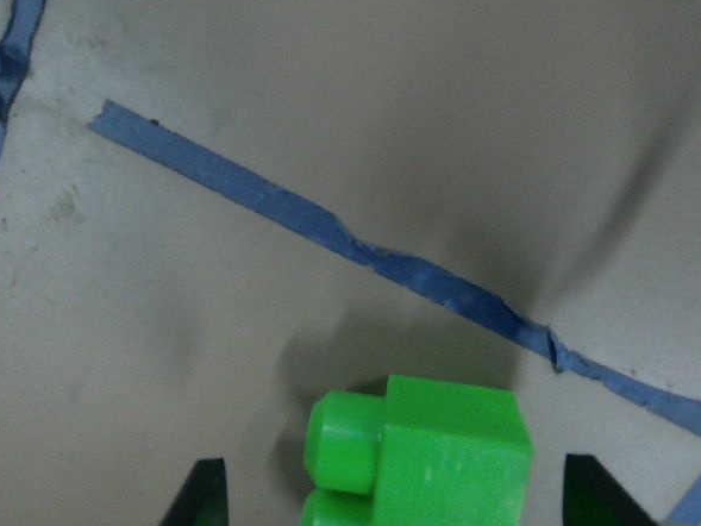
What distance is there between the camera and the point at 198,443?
0.180m

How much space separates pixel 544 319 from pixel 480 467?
0.157 ft

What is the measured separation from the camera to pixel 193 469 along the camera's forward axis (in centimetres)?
13.7

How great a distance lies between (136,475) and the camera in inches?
7.30

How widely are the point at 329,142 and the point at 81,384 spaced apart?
113mm

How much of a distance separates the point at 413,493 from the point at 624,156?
0.103 metres

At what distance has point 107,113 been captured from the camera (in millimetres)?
157

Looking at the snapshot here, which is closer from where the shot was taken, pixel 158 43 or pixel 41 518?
pixel 158 43

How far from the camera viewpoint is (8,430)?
0.187 metres

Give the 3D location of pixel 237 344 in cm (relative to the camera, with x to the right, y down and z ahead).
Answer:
(-3.5, 2.5, 17.0)

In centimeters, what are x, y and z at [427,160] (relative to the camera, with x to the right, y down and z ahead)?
(2.1, -2.8, 15.1)

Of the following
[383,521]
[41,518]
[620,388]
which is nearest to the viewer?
[383,521]

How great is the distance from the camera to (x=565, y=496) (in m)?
0.144

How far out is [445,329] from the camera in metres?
0.162

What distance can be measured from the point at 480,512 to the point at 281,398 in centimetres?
6.8

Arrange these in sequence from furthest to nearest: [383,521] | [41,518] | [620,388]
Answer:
[41,518]
[620,388]
[383,521]

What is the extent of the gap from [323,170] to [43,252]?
91mm

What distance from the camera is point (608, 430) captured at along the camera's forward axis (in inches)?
6.45

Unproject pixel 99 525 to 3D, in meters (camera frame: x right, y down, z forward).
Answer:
(-0.088, 0.092, 0.192)

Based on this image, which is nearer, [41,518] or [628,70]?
[628,70]

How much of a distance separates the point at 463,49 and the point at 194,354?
0.386 ft

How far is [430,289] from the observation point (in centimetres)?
15.9
